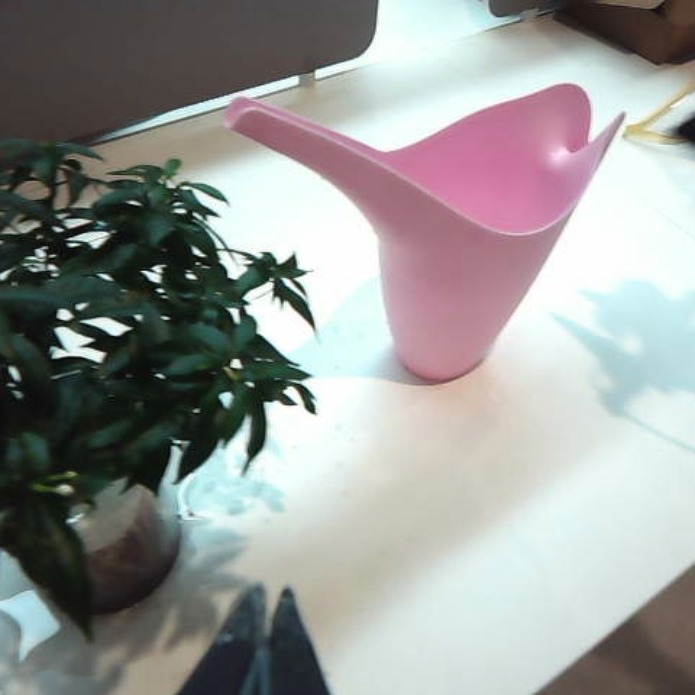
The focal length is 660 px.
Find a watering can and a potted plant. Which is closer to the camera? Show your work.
Watering can: pixel (452, 275), depth ≈ 45.7 cm
Potted plant: pixel (47, 348), depth ≈ 21.6 cm
Comparison: 21.6 < 45.7
Closer to the camera: potted plant
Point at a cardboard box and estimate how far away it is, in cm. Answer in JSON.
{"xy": [672, 22], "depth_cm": 91.8}
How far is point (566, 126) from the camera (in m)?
0.51
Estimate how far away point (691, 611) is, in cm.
46.3
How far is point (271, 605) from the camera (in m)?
0.45
